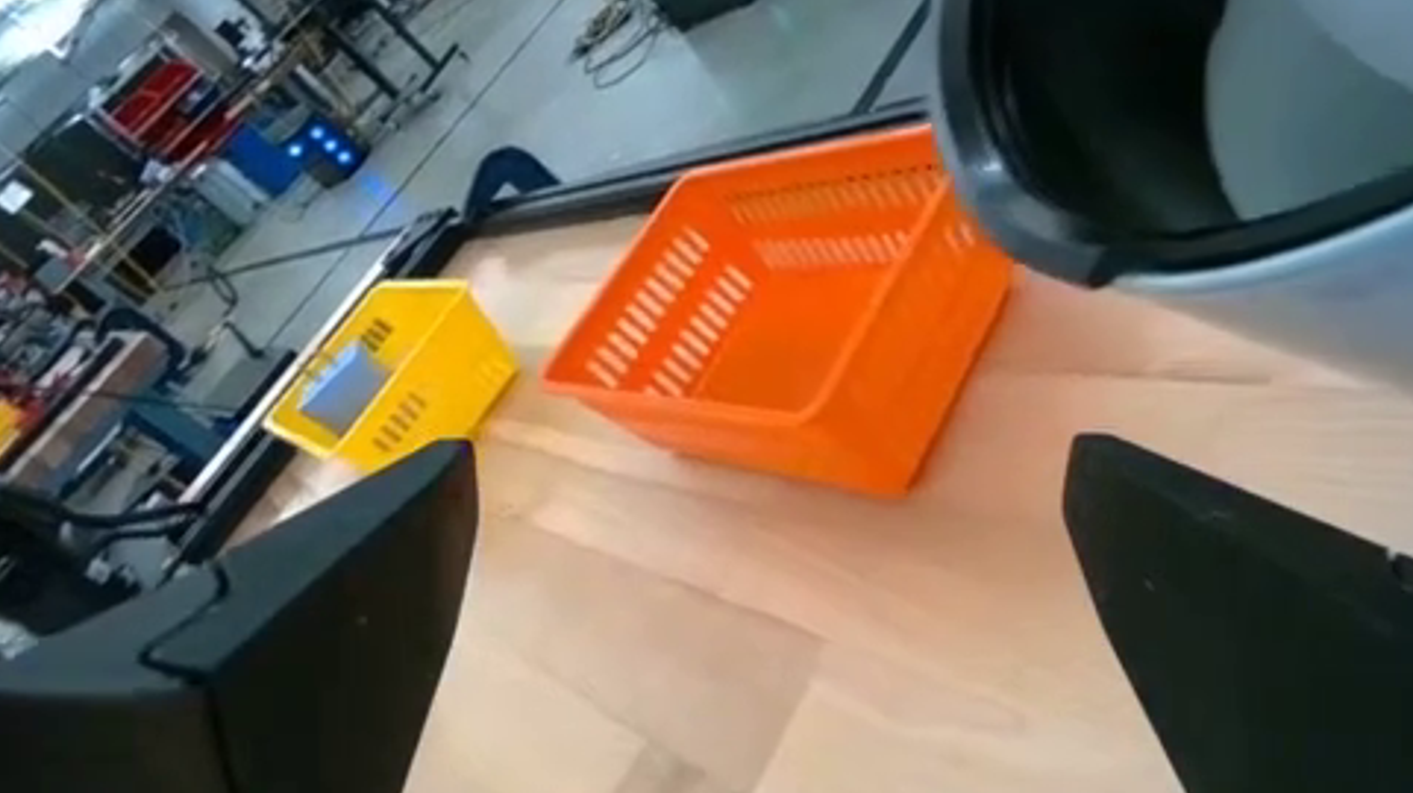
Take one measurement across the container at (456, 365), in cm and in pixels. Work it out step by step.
Physical span: about 10.1 cm
Opposite edges: (337, 459), (474, 301)
Span in pixels = sqrt((474 - 337)^2 + (459 - 301)^2) = 209 px
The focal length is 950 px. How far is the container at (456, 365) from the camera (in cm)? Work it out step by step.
Distance from the camera = focal length * physical span / span in pixels = 950 * 10.1 / 209 = 45.9 cm
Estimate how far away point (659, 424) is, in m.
0.322
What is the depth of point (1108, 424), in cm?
25.0
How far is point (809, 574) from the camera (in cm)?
28.4
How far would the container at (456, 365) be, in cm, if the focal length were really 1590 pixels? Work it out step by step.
Distance from the camera = focal length * physical span / span in pixels = 1590 * 10.1 / 209 = 76.8 cm
